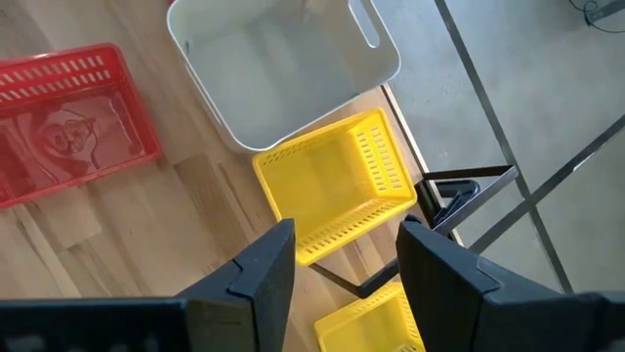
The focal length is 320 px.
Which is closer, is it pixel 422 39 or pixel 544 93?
pixel 422 39

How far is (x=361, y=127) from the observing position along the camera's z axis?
1.256 feet

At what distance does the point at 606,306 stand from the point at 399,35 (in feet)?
5.527

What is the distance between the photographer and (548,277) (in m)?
1.819

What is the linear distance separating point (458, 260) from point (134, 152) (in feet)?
1.162

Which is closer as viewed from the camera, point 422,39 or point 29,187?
point 29,187

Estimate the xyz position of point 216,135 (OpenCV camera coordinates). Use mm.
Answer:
(-119, -49, 376)

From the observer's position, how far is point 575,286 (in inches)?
75.15

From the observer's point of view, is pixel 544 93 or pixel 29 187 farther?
pixel 544 93

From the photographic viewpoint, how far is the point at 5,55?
0.303m

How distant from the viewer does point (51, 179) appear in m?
0.309

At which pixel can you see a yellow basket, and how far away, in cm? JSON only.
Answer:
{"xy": [336, 186], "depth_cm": 40.9}

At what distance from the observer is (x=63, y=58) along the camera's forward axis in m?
0.280

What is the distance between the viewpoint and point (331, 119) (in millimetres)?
421

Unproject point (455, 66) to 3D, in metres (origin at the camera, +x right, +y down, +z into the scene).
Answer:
(0.730, -0.576, 1.656)

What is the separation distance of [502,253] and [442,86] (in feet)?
3.090

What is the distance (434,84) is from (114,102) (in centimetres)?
153.7

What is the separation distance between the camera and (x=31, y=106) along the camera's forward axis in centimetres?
30.7
